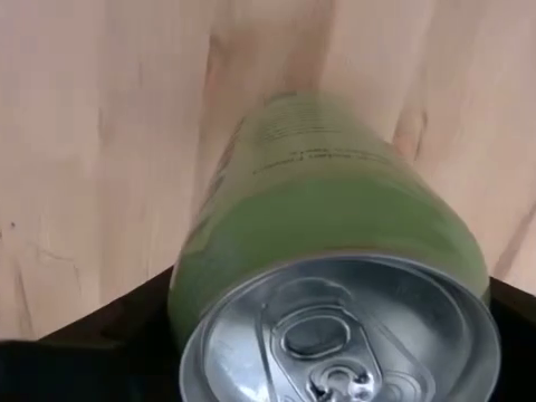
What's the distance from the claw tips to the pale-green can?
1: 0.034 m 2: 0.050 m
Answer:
2
